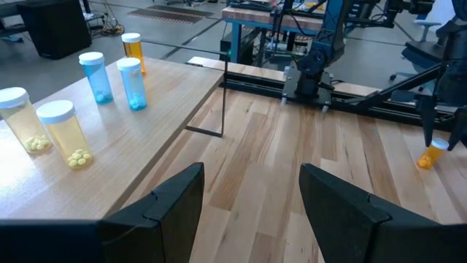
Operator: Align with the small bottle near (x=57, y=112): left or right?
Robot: Left
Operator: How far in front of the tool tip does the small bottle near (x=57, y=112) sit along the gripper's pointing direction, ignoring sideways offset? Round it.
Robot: 9 cm
